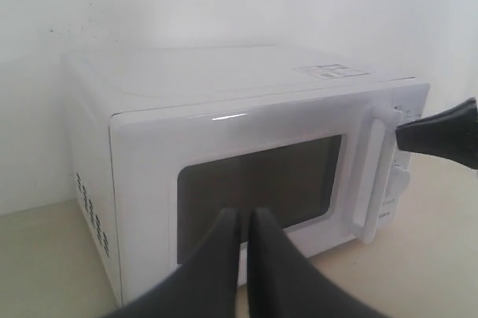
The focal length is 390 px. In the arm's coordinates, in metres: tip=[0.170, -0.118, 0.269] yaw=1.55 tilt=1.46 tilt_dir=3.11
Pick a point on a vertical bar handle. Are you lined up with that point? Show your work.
Vertical bar handle: pixel (369, 173)
Where the gripper would land if it went straight down: below the image
Offset right in the image ≈ 0.164 m
Offset up in the image ≈ 0.348 m
Image right, in the arm's axes = (cos(yaw), sin(yaw)) = (cos(1.55), sin(1.55)) = (0.021, 1.000)
Image up, in the arm's axes = (-sin(yaw), cos(yaw)) = (-1.000, 0.021)
Move = offset right · image right + offset up · image up = 0.164 · (0.021, 1.000) + 0.348 · (-1.000, 0.021) = (-0.345, 0.171) m
Goal = tip + move = (0.170, -0.118) + (-0.345, 0.171) = (-0.175, 0.053) m
Length of the move = √((-0.345)² + 0.171²) = 0.385 m
Lined up (within 0.02 m)? 0.385 ≥ 0.02, so no
